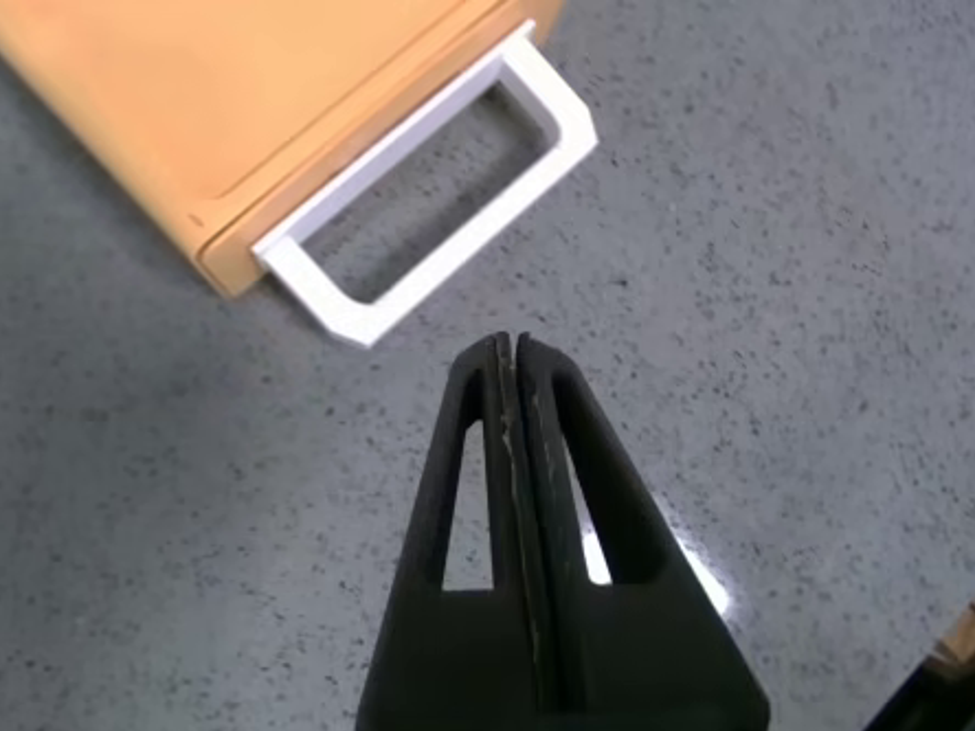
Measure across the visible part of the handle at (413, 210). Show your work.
Physical span ≈ 14.4 cm
Opposite edges: (304, 301), (566, 84)
Span in pixels = √((566 − 304)² + (301 − 84)²) = 340 px
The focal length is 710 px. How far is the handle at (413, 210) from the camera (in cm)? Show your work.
Depth = focal length × physical span / span in pixels = 710 × 14.4 / 340 = 30.1 cm
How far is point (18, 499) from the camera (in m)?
0.301
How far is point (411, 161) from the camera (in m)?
0.334
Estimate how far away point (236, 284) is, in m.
0.296
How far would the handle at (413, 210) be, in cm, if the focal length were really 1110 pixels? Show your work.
Depth = focal length × physical span / span in pixels = 1110 × 14.4 / 340 = 47.0 cm
